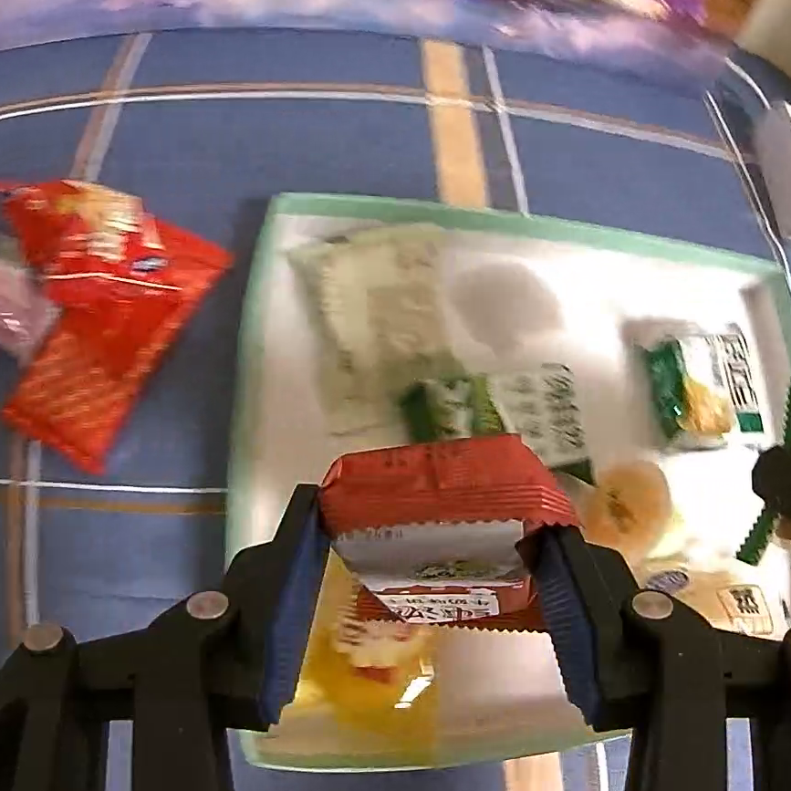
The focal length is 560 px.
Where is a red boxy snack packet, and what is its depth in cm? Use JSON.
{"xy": [432, 522], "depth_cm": 9.4}
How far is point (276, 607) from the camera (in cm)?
7.5
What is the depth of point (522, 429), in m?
0.213
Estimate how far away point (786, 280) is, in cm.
29.1
